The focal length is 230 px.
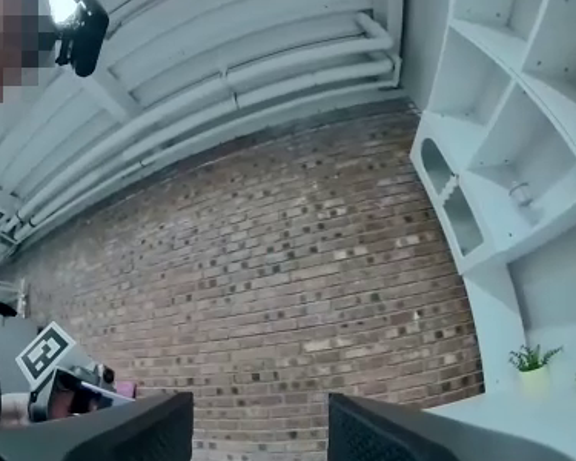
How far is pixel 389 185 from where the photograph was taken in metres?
1.315

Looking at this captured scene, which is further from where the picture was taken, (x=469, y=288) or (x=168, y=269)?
(x=168, y=269)

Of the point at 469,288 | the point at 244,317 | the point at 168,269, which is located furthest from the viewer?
the point at 168,269

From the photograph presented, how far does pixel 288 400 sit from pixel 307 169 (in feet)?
4.189

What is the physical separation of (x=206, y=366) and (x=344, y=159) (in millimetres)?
1433

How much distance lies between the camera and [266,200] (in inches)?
55.01

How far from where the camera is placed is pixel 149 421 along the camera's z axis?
4.8cm

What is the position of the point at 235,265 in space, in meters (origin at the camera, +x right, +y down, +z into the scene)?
(-0.286, 0.186, 1.247)

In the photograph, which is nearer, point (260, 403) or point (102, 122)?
point (260, 403)

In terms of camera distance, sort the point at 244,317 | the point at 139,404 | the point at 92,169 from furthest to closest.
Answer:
1. the point at 92,169
2. the point at 244,317
3. the point at 139,404

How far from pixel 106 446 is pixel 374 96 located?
203.2 centimetres

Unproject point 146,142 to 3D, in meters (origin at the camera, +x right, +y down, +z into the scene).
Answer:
(-0.955, -0.661, 1.452)

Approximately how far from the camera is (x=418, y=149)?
111.3cm

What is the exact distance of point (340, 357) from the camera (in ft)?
3.149

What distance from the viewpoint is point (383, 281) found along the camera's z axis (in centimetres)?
108.6

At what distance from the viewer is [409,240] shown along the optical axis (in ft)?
3.791

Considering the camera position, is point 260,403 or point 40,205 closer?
point 260,403

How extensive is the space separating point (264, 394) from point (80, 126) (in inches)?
93.89

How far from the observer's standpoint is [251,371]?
98.1cm

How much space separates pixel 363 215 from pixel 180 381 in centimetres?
134.6

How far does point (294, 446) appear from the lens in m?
0.791

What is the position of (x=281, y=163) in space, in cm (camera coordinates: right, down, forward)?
(-3.4, -42.7, 150.3)

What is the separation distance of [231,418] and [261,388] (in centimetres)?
23.6
